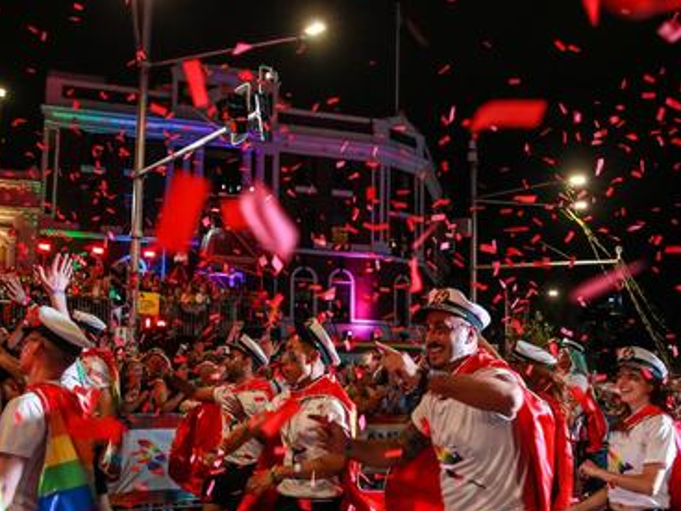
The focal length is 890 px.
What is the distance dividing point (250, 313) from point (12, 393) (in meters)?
17.7

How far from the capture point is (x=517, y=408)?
4.49 metres

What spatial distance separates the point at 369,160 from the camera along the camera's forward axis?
4252 cm

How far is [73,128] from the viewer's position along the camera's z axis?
3630 centimetres

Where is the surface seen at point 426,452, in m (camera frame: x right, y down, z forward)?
(0.54, 1.23, 5.58)

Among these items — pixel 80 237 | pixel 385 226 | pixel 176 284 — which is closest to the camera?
pixel 176 284

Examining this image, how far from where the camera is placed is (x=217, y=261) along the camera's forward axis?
122 feet

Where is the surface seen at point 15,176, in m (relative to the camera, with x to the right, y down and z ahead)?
(-13.46, -3.26, 37.15)

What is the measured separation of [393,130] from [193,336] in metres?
23.9

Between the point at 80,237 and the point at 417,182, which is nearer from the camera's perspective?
the point at 80,237

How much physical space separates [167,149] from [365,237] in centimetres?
1037

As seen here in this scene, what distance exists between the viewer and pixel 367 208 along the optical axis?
4226cm

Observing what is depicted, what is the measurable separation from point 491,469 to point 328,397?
1863 mm

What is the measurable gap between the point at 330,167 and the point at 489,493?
37.4 metres

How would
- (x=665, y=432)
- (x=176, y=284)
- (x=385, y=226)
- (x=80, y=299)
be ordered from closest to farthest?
1. (x=665, y=432)
2. (x=80, y=299)
3. (x=176, y=284)
4. (x=385, y=226)

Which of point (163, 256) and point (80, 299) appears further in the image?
point (163, 256)

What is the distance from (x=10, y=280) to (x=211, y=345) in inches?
604

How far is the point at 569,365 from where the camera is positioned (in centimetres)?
1308

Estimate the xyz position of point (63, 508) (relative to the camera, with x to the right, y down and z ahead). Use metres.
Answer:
(-1.42, 1.29, 4.60)

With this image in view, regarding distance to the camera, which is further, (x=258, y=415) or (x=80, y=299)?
(x=80, y=299)

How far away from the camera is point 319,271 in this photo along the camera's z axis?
4136cm

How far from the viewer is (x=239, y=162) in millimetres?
39711

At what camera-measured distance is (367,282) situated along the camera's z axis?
4209 cm
